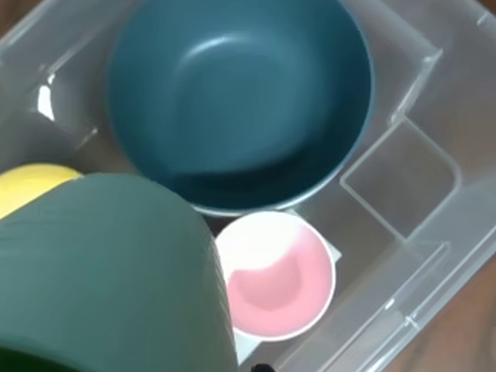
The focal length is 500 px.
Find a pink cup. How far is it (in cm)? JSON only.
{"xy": [276, 256], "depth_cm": 30.3}
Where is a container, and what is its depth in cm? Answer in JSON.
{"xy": [479, 137], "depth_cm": 37.0}
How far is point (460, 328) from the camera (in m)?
0.371
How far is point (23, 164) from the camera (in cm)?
36.5
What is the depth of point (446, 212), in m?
0.378
